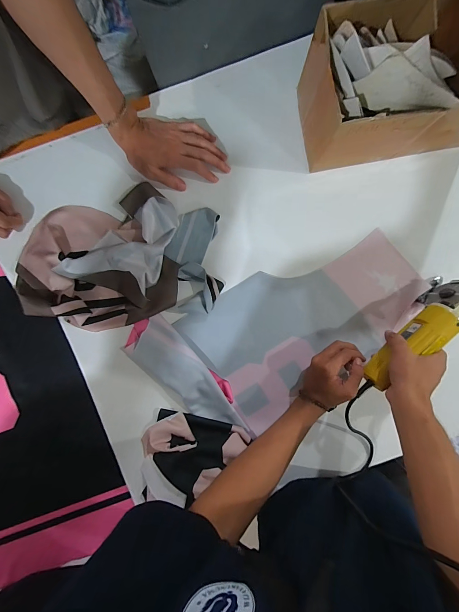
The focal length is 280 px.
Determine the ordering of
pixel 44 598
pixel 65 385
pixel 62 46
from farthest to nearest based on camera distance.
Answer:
pixel 65 385, pixel 44 598, pixel 62 46

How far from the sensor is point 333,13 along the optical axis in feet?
1.149

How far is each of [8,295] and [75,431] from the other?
325 mm

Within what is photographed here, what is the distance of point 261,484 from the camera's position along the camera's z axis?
402 mm

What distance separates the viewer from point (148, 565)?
0.517 metres

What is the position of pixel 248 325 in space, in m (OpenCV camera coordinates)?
(0.036, 0.037, 0.520)

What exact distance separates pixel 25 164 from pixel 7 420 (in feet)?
1.555

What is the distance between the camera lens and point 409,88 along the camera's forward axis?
1.112ft

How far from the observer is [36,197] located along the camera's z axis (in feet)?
1.709

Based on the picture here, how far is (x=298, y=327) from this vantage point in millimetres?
523

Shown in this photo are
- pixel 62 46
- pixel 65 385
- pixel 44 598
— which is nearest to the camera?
pixel 62 46

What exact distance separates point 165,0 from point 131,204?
0.910 feet

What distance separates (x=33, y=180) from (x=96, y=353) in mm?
335

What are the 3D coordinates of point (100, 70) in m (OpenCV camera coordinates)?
(-0.176, -0.323, 0.388)

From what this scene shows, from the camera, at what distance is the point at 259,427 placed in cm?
52.9

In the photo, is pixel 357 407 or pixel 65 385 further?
pixel 65 385

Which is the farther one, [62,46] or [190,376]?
[190,376]

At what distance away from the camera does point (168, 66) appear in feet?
1.516

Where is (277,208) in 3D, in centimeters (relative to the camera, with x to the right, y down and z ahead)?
(8.9, -17.9, 50.9)

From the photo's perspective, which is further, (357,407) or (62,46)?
(357,407)

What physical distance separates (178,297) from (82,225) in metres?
0.211

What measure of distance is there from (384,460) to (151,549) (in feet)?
1.552

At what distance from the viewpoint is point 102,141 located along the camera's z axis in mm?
503
